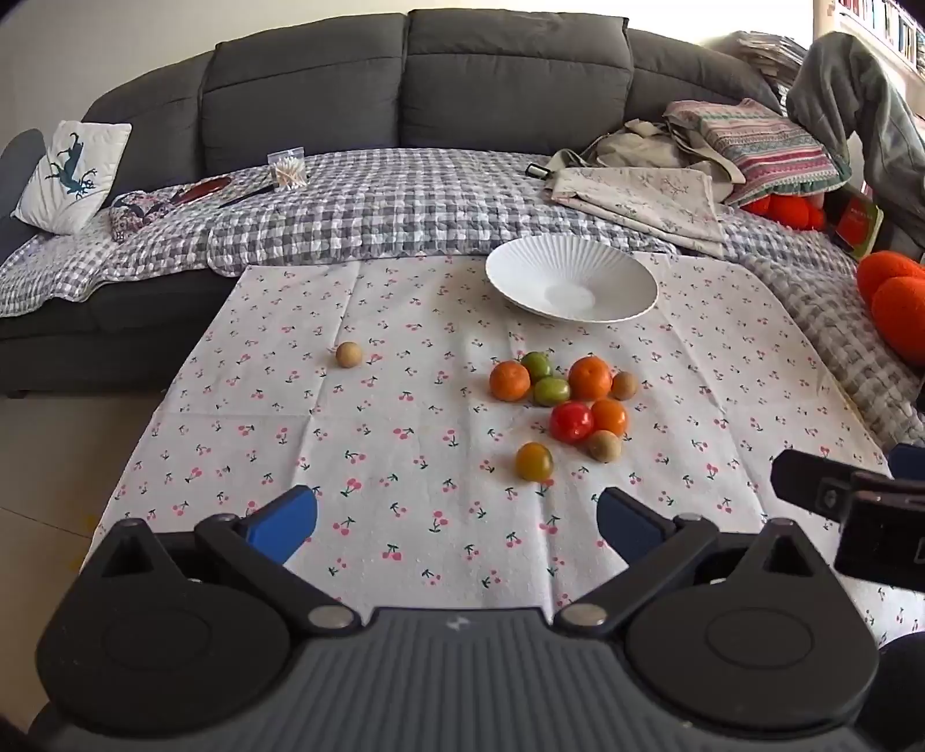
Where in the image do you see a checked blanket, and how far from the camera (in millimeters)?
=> (376, 203), 617mm
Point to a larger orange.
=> (590, 378)
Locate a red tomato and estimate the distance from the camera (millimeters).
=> (571, 421), 349mm
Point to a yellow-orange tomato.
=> (533, 461)
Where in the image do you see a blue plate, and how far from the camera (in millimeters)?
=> I can't answer that: there isn't a blue plate in the photo.
